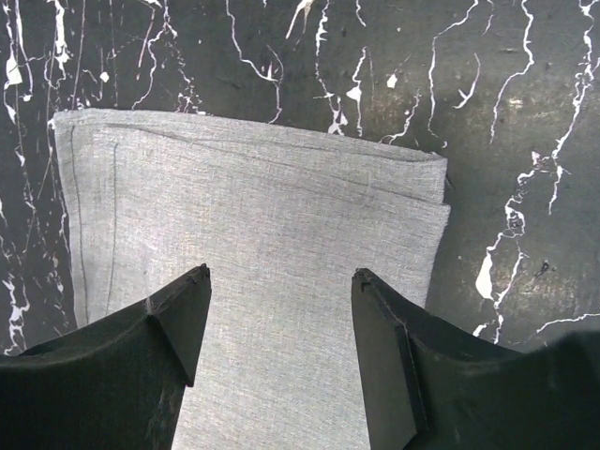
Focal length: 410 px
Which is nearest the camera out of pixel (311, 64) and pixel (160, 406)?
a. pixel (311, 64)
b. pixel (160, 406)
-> b. pixel (160, 406)
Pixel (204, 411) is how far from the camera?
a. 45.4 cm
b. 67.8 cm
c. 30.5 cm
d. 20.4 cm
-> c. 30.5 cm
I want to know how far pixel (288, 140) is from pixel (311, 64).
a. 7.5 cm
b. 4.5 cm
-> b. 4.5 cm
